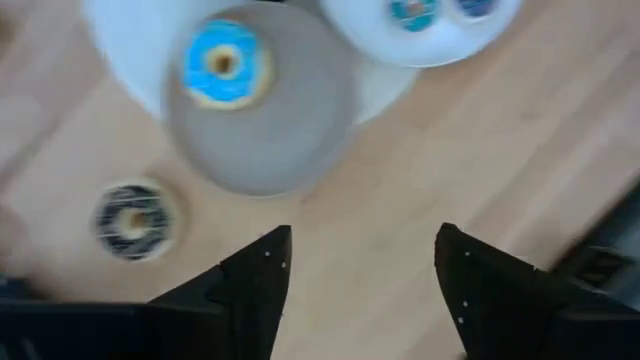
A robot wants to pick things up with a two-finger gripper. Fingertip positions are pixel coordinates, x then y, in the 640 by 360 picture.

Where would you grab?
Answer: [[134, 176], [158, 260]]

